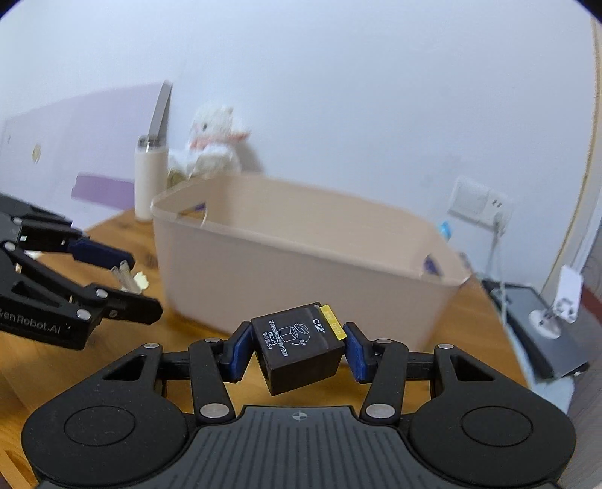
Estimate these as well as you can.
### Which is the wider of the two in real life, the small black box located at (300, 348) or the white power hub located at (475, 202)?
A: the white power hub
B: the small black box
A

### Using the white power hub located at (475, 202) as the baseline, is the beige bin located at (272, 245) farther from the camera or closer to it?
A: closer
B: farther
A

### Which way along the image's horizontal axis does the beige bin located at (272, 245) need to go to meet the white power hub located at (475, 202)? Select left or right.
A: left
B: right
B

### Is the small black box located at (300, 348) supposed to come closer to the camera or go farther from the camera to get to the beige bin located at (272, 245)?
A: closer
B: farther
B

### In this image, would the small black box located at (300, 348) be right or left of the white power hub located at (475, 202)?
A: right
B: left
B

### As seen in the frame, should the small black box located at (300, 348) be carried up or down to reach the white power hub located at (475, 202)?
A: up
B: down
A

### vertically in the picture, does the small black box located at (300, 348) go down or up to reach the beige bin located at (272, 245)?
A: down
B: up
B

